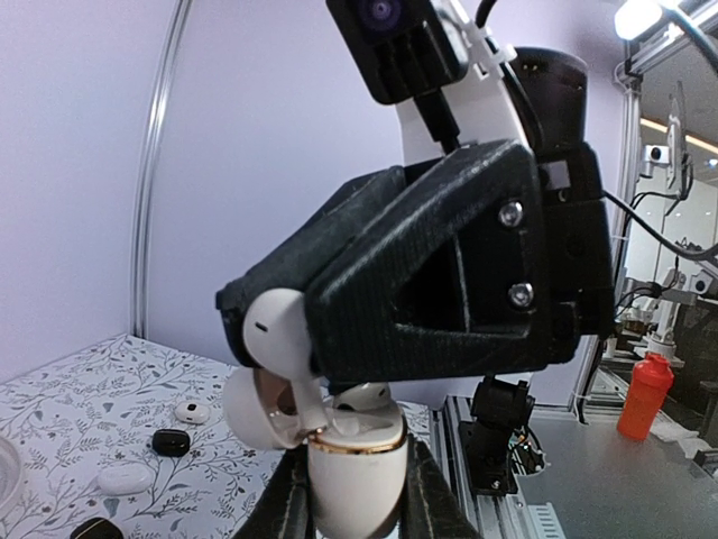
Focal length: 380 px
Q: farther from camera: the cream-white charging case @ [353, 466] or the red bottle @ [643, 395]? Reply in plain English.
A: The red bottle is the farther one.
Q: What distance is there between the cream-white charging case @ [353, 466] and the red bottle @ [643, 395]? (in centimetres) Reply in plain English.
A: They're about 77.8 cm apart.
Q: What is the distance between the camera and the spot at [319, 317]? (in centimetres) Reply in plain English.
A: That's 5.5 cm.
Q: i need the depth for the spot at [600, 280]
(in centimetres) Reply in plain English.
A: Roughly 9.8 cm.
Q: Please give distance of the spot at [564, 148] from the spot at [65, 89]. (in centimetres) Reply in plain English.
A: Around 75.0 cm, point to point.
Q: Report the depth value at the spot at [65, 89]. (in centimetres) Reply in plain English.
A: The camera is 49.4 cm from the spot at [65, 89].
